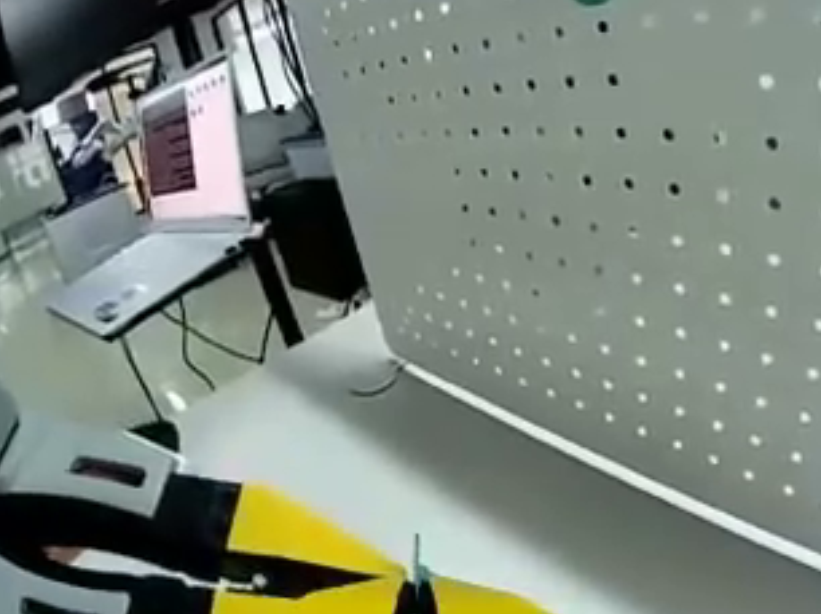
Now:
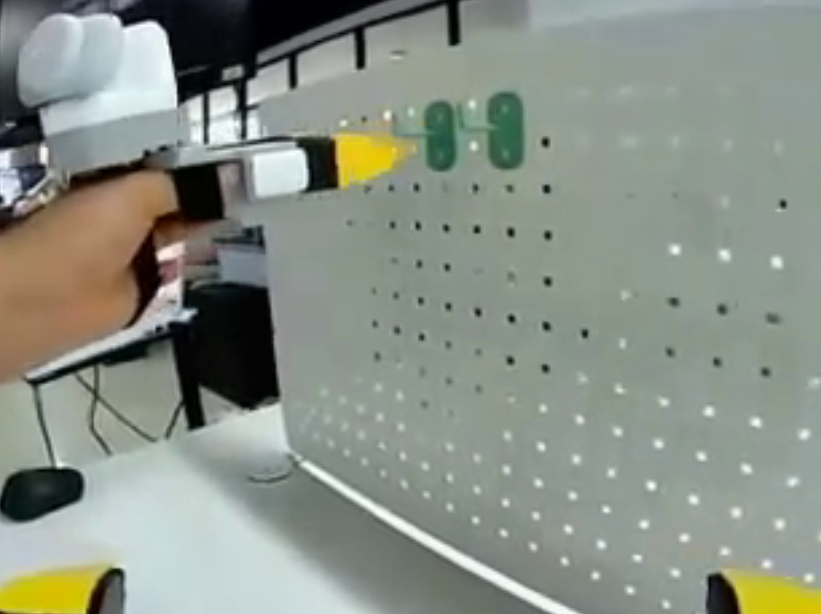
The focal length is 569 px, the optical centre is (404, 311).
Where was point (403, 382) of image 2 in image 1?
[506, 268]
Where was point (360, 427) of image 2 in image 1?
[467, 324]
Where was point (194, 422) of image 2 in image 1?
[290, 338]
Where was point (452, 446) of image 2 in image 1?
[573, 334]
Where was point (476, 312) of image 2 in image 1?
[582, 178]
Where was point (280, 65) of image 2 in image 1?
out of view
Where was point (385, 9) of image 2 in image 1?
out of view
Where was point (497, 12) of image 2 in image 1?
out of view
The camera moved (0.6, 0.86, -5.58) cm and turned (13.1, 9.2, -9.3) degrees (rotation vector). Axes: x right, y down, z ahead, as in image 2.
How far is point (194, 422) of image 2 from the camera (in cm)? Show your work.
Match in image 1: (290, 338)
Lens distortion: too large to triangulate
Depth by eye ~ 95.6 cm
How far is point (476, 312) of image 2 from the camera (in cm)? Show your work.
Match in image 1: (582, 178)
Lens distortion: too large to triangulate
Depth by eye ~ 35.8 cm
